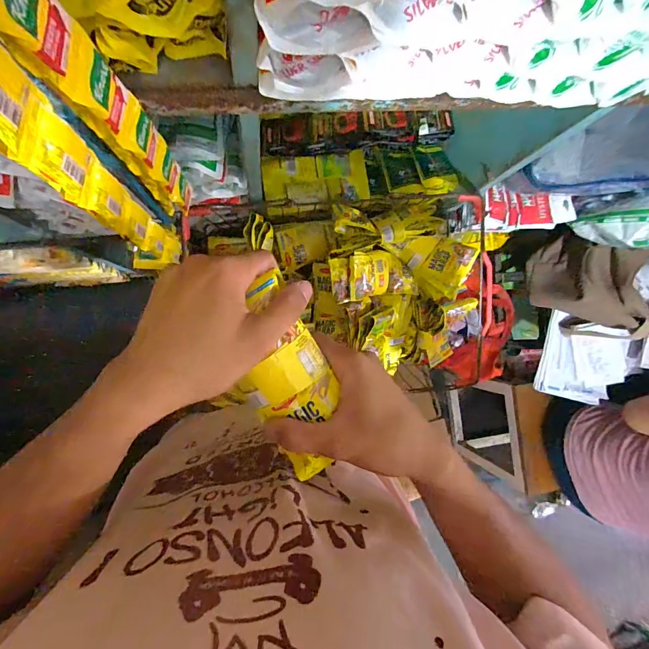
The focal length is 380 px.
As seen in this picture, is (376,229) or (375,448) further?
(376,229)

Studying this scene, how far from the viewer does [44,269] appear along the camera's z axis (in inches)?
29.07

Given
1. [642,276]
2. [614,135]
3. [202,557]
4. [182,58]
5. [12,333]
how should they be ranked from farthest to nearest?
1. [12,333]
2. [642,276]
3. [614,135]
4. [182,58]
5. [202,557]

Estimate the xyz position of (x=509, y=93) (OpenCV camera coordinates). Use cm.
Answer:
(15.2, -18.9, 30.9)

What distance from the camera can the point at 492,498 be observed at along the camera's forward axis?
150.8 centimetres

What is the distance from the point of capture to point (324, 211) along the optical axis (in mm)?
596

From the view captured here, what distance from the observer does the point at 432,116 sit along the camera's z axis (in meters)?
0.62

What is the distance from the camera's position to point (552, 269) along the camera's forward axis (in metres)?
0.83

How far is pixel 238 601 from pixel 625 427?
0.95m

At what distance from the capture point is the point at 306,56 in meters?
0.24

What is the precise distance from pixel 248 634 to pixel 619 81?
0.46m

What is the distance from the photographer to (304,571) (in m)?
0.22

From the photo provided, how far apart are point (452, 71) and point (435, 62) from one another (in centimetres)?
2.3

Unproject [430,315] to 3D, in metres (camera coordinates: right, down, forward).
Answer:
(0.179, -0.015, 0.637)

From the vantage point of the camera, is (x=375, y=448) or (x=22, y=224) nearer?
(x=375, y=448)

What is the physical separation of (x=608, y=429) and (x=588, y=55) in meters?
0.88

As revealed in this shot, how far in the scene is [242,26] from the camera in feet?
0.73

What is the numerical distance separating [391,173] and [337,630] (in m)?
0.62

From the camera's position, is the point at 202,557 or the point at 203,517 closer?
the point at 202,557

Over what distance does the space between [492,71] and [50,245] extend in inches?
29.04

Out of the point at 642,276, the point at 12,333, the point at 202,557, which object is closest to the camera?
the point at 202,557

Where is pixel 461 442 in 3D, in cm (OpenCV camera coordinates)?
(52.4, 45.3, 143.8)

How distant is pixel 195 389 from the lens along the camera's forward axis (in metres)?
0.24
